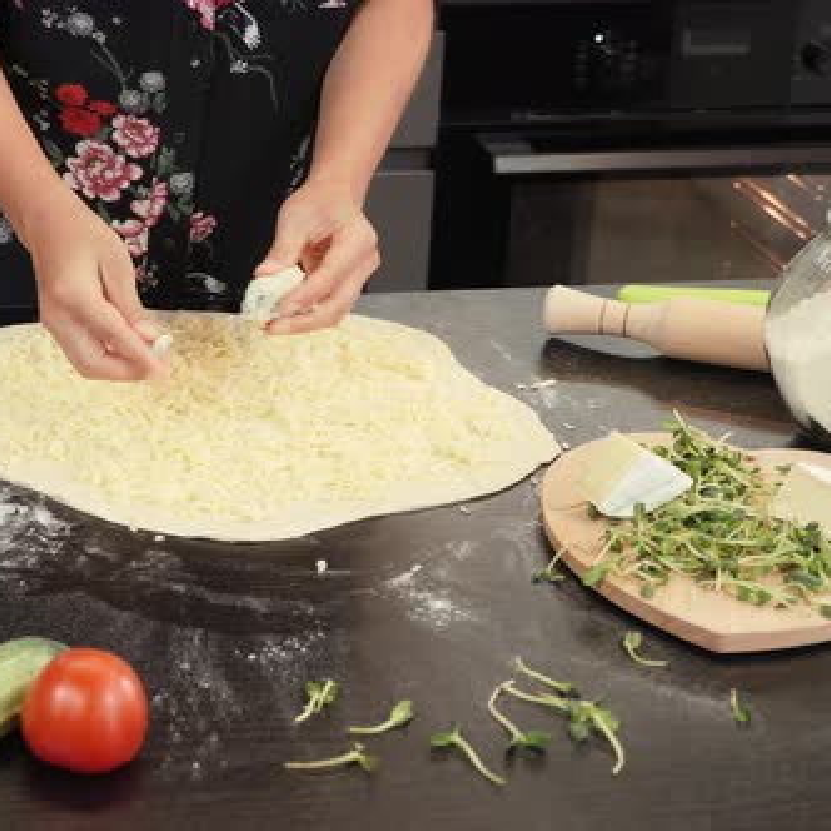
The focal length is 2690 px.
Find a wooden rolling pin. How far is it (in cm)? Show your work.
Position in the image: (667, 326)
Edges: (544, 309), (762, 341)
Size in the image = sqrt((762 - 544)**2 + (341 - 309)**2) = 220 px
True size ~ 16.0 cm
Distance = focal length * true size / size in the image = 2690 * 16.0 / 220 = 195.6 cm
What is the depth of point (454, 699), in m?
1.51
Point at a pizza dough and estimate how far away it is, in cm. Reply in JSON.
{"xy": [241, 429], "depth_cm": 182.0}
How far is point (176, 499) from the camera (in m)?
1.73
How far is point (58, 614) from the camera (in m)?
1.60
